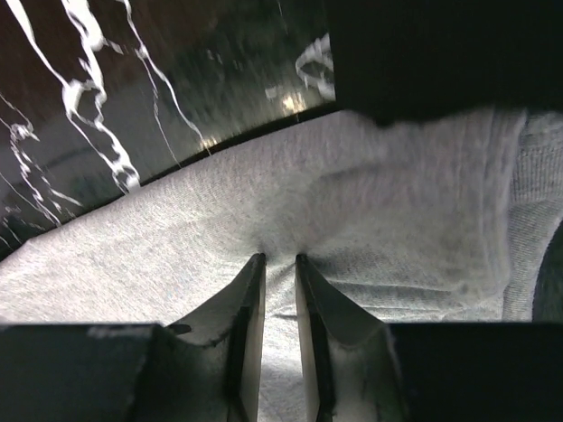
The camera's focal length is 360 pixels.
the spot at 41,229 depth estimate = 21 centimeters.
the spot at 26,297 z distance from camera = 24 centimeters.
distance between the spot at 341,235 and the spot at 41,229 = 18 centimeters.
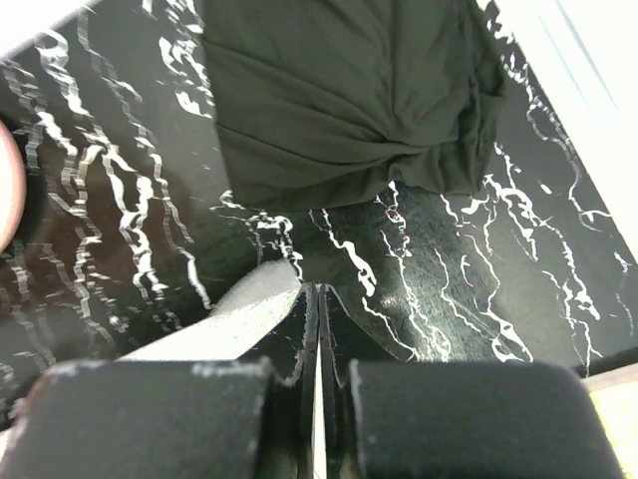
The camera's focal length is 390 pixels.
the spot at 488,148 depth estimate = 33 centimeters.
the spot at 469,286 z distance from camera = 33 centimeters.
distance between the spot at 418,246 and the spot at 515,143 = 12 centimeters.
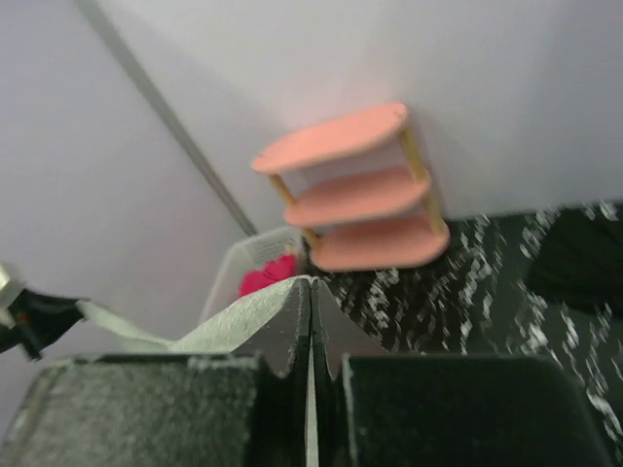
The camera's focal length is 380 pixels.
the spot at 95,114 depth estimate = 93 centimeters.
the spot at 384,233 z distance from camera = 105 centimeters.
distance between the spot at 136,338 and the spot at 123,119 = 67 centimeters.
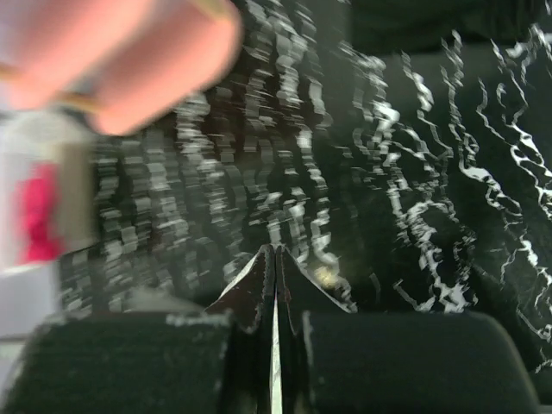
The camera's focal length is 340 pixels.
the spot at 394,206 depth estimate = 45 centimeters.
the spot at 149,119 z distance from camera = 70 centimeters.
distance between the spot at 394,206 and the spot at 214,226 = 31 centimeters.
